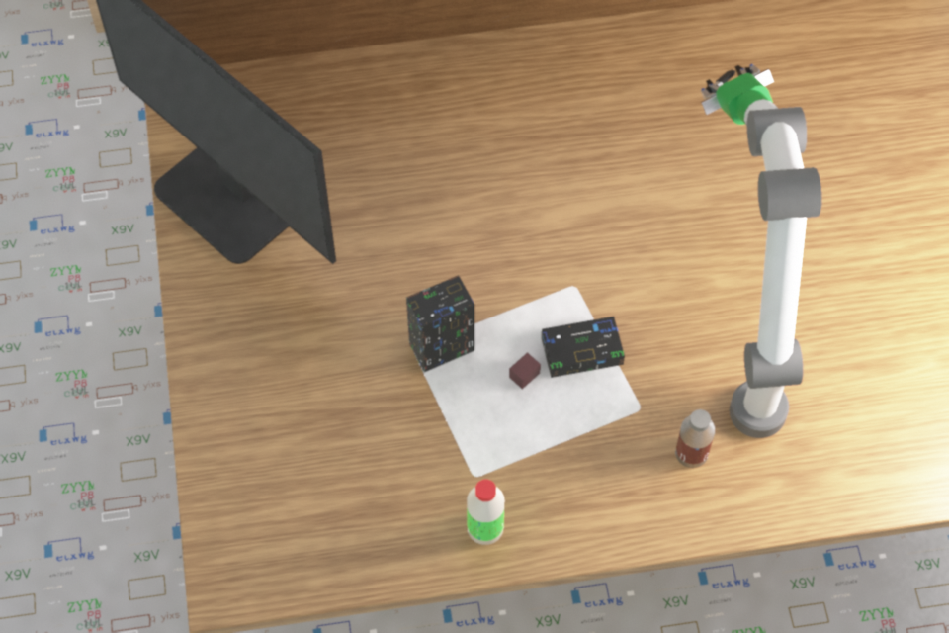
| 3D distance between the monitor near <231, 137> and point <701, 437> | 0.84 m |
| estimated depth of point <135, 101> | 3.99 m |
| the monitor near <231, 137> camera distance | 2.78 m |
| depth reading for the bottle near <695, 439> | 2.69 m |
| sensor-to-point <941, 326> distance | 2.89 m |
